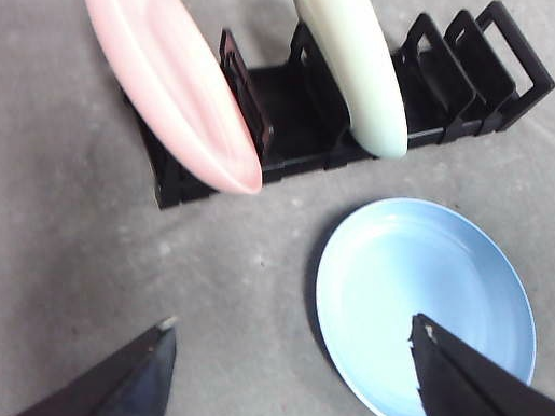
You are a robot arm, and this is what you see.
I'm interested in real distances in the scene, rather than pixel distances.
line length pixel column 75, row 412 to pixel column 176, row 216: 327 millimeters
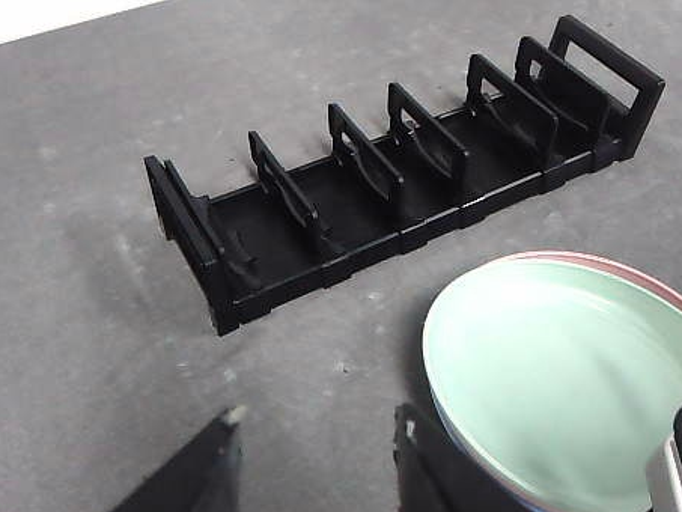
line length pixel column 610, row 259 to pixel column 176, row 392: 342 millimeters
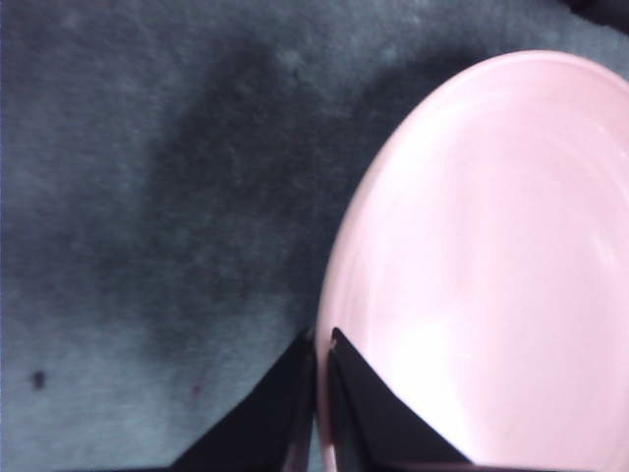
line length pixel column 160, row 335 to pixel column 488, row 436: 120 millimeters
